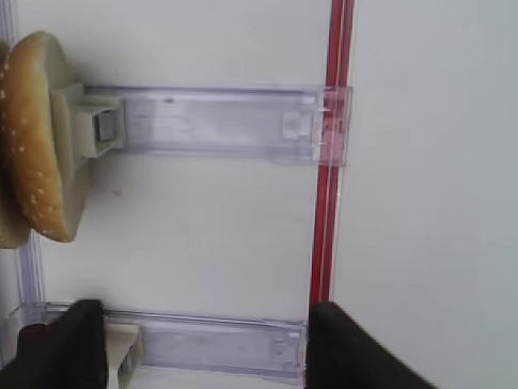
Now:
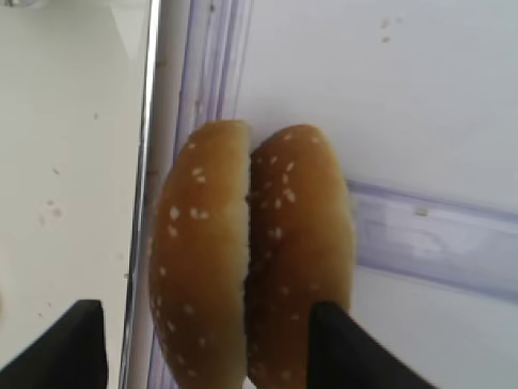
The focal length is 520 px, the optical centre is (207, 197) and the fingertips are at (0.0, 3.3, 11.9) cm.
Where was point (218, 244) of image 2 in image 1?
out of view
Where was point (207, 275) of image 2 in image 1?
out of view
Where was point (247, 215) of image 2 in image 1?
out of view
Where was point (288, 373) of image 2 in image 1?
[33, 197]
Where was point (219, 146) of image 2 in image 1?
out of view
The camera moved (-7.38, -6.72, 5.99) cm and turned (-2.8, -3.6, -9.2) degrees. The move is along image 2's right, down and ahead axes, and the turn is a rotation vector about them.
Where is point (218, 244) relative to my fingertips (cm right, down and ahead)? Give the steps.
In image 1: out of view, so can't triangulate
Estimated depth ≈ 12.2 cm
Right of the camera = (x − centre x) × depth / focal length = (218 − 207) × 12.2 / 520 = 0.3 cm
Down from the camera = (y − centre y) × depth / focal length = (244 − 197) × 12.2 / 520 = 1.1 cm
From the fingertips = (right, down, depth) − fingertips = (0.3, 1.1, 12.2) − (0.0, 3.3, 11.9) = (0.3, -2.2, 0.3) cm
Between the fingers? no
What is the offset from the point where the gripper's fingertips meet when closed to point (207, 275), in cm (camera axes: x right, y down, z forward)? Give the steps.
In image 1: out of view, so can't triangulate
Estimated depth ≈ 12.2 cm
Right of the camera = (x − centre x) × depth / focal length = (207 − 207) × 12.2 / 520 = 0.0 cm
Down from the camera = (y − centre y) × depth / focal length = (275 − 197) × 12.2 / 520 = 1.8 cm
From the fingertips = (right, down, depth) − fingertips = (0.0, 1.8, 12.2) − (0.0, 3.3, 11.9) = (0.0, -1.5, 0.3) cm
Between the fingers? maybe
